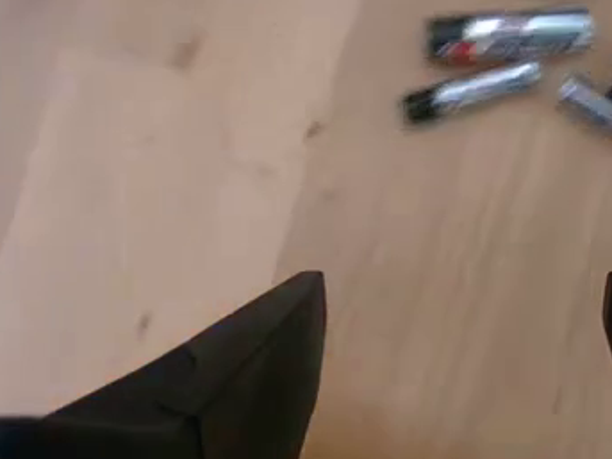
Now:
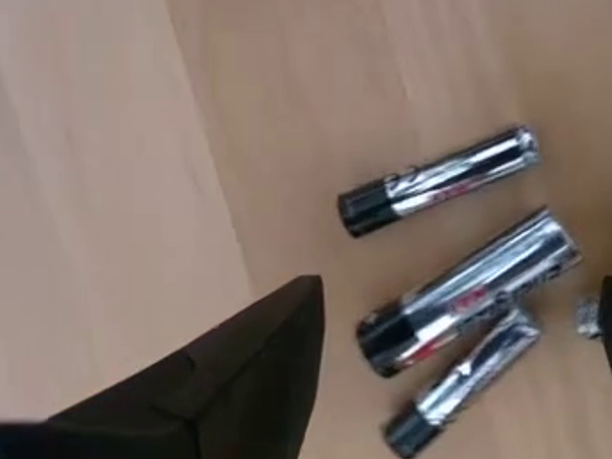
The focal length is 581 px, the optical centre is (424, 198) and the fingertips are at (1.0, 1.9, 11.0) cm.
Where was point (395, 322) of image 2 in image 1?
[456, 28]
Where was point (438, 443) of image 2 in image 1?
[428, 132]
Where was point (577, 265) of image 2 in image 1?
[583, 49]
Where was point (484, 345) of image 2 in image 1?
[500, 72]
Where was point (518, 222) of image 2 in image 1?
[564, 7]
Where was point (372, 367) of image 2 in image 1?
[428, 42]
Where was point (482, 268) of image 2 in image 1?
[530, 18]
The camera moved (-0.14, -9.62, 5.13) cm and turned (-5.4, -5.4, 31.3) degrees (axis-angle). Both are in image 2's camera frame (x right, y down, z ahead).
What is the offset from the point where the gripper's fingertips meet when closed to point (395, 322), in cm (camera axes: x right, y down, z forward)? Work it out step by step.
Match in image 1: (456, 28)
Lens distortion: small
Corrected for the turn = (456, 28) rotated by (5.4, 5.4, -31.3) degrees = (399, -37)
Parallax in y = -37 − 322 = -359 px
Pixels from centre = -37 − 198 = -235 px
Depth = (focal length × move down − pixels from centre × move ahead) ÷ parallax = (581 × (-9.62) − (-235) × 5.13) ÷ (-359) = (-5589.22 − (-1205.55)) ÷ (-359) = -4383.67 ÷ (-359) = 12.2 cm
Right of the camera = (x − centre x) × depth ÷ focal length = (395 − 424) × 12.2 ÷ 581 = -0.6 cm
Down from the camera = (y − centre y) × depth ÷ focal length = (322 − 198) × 12.2 ÷ 581 = 2.6 cm
Offset = (right, down, depth) − fingertips = (-0.6, 2.6, 12.2) − (1.0, 1.9, 11.0) = (-1.6, 0.7, 1.2) cm
Between the fingers? maybe
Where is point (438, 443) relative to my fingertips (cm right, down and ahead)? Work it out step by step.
Match in image 1: (428, 132)
Lens distortion: small
Corrected for the turn = (428, 132) rotated by (5.4, 5.4, -31.3) degrees = (430, 71)
Parallax in y = 71 − 443 = -372 px
Pixels from centre = 71 − 198 = -127 px
Depth = (focal length × move down − pixels from centre × move ahead) ÷ parallax = (581 × (-9.62) − (-127) × 5.13) ÷ (-372) = (-5589.22 − (-651.51)) ÷ (-372) = -4937.71 ÷ (-372) = 13.3 cm
Right of the camera = (x − centre x) × depth ÷ focal length = (438 − 424) × 13.3 ÷ 581 = 0.3 cm
Down from the camera = (y − centre y) × depth ÷ focal length = (443 − 198) × 13.3 ÷ 581 = 5.6 cm
Offset = (right, down, depth) − fingertips = (0.3, 5.6, 13.3) − (1.0, 1.9, 11.0) = (-0.7, 3.7, 2.3) cm
Between the fingers? no
